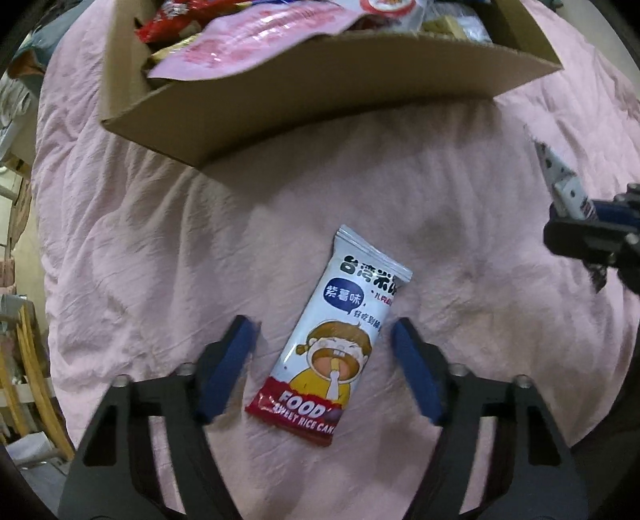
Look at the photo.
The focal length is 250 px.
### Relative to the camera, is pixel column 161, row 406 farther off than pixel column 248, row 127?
no

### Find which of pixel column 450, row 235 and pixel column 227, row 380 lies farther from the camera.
pixel column 450, row 235

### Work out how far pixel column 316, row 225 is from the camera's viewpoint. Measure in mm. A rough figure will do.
124 mm

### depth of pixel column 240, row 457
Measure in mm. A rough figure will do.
97 mm

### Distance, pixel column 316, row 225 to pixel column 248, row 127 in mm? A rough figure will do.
65 mm

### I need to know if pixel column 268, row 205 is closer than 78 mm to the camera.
no

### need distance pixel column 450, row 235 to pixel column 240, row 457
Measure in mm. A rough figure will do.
172 mm

